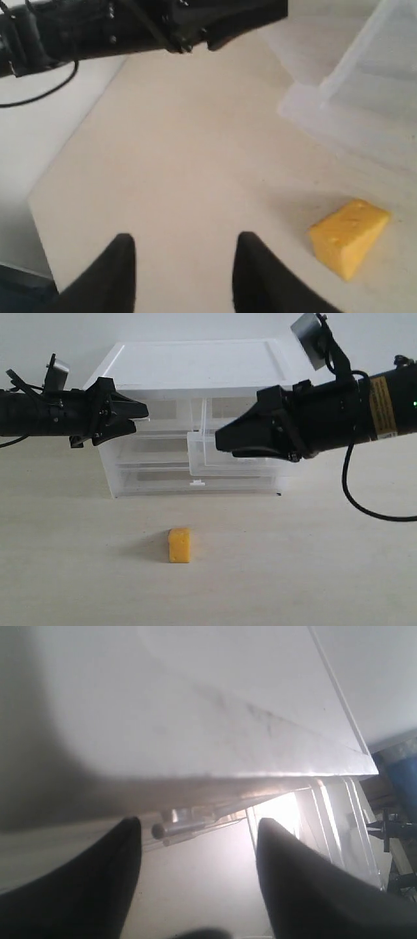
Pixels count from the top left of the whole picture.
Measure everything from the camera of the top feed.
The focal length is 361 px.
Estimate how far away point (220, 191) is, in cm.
47.0
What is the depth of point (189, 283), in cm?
43.2
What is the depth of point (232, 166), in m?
0.48
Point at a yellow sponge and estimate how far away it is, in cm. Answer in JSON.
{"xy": [348, 235], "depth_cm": 30.1}
